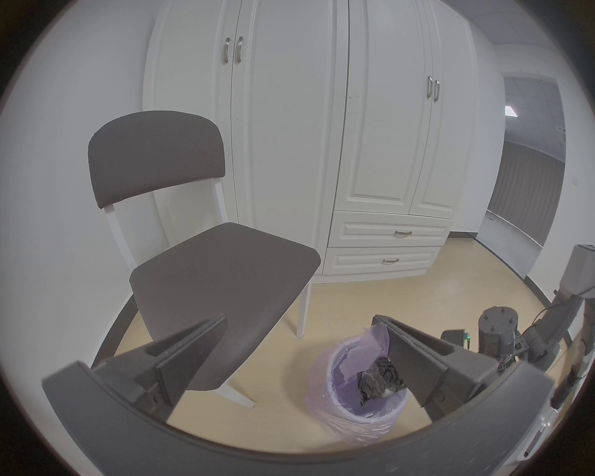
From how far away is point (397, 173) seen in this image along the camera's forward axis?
593 millimetres

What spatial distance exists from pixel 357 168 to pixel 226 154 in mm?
499

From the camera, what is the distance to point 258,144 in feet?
1.678

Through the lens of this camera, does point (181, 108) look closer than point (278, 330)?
Yes

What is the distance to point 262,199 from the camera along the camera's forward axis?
620 millimetres

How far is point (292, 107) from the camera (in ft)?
1.486

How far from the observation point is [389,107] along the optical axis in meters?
0.451

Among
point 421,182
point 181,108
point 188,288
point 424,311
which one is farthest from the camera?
point 424,311

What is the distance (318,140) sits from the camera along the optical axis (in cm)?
51.9

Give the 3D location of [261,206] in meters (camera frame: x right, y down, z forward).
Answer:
(-0.147, -0.132, 0.634)

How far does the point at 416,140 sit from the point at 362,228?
0.469m

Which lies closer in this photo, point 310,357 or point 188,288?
point 188,288

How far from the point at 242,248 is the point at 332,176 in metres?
0.429

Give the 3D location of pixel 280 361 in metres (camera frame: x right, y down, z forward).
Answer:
(-0.067, 0.471, 0.520)

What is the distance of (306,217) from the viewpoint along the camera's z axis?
2.212ft

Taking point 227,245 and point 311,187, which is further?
point 311,187

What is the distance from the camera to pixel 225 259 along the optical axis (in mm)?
357

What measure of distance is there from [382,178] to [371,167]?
0.075 metres

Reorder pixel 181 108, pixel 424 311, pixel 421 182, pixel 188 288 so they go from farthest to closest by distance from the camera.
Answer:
pixel 424 311
pixel 421 182
pixel 181 108
pixel 188 288

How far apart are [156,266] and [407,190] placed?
0.954 m

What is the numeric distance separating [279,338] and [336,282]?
46.1cm

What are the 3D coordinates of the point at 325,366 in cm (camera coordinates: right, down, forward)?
(6.8, 31.7, 33.2)

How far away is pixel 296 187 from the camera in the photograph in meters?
0.605
